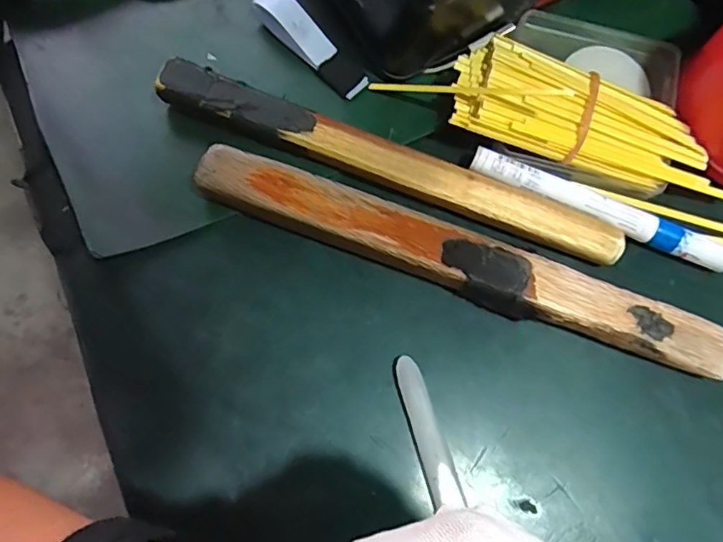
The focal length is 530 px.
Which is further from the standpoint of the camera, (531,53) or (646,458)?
(531,53)

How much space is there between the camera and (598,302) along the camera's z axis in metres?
0.270

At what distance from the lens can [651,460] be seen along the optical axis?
26.7 cm

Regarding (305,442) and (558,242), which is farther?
(558,242)

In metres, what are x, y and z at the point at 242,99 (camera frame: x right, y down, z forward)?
(-0.065, -0.093, 0.285)

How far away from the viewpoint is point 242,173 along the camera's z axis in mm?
269

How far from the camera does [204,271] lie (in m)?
0.273

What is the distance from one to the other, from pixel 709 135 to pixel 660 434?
16.6 cm

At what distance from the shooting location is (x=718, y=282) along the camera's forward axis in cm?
29.9

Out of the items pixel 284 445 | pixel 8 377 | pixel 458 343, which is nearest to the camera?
pixel 284 445

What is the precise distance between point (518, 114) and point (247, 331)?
0.183 m

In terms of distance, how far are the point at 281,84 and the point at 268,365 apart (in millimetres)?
158

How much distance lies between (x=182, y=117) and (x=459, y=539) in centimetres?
26.1

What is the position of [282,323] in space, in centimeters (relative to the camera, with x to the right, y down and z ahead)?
(-4.1, 2.7, 27.4)

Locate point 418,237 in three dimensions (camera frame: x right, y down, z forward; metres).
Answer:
(0.028, -0.017, 0.269)

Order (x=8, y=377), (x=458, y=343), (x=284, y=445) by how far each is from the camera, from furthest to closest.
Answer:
(x=8, y=377)
(x=458, y=343)
(x=284, y=445)

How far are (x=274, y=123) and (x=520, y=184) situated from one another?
0.447ft

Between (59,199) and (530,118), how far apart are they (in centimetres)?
25.7

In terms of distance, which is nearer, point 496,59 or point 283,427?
point 283,427

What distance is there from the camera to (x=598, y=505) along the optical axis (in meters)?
0.263

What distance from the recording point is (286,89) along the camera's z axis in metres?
0.298

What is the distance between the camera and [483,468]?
10.39 inches

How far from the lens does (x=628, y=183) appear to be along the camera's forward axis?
0.303 meters
